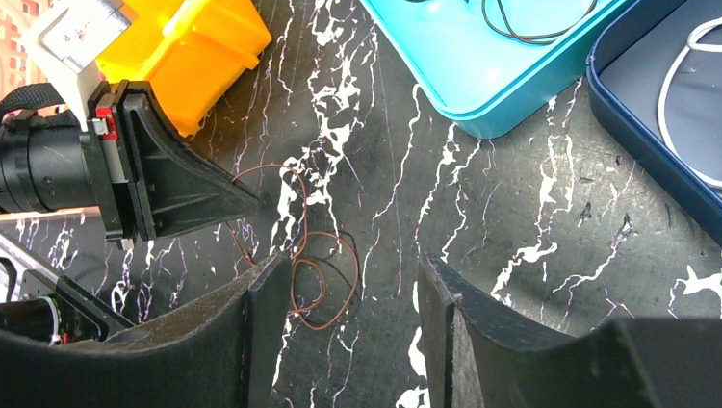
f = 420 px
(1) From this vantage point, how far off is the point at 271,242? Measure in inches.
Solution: 14 in.
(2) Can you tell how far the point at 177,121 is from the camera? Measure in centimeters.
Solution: 38 cm.
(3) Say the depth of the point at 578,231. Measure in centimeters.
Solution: 23 cm.
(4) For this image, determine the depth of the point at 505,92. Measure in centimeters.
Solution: 21 cm.
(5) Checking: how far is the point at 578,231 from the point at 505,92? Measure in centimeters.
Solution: 9 cm.
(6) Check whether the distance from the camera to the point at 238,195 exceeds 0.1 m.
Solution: Yes.
